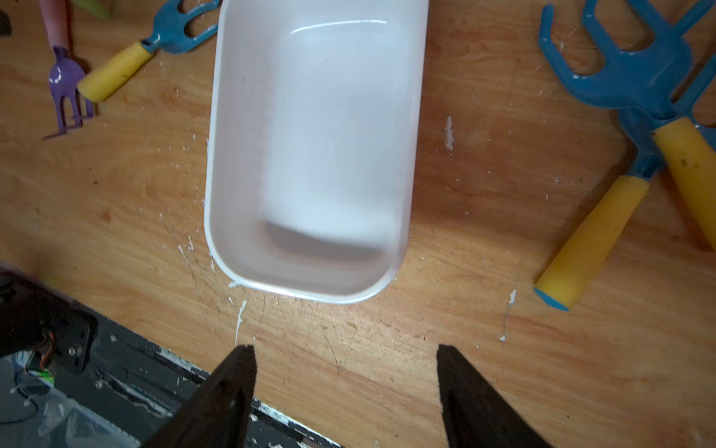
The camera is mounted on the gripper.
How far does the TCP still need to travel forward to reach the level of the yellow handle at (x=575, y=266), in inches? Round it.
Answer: About 4 in.
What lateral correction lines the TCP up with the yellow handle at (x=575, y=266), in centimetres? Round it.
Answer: Should be 17 cm to the right.
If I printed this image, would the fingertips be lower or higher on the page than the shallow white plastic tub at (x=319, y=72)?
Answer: In the image, the fingertips appear lower than the shallow white plastic tub at (x=319, y=72).
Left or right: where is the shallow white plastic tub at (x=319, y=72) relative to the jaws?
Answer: Looks like left.
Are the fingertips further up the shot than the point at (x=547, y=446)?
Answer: Yes.
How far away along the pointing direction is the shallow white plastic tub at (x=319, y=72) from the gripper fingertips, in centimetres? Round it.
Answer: Something like 22 cm.
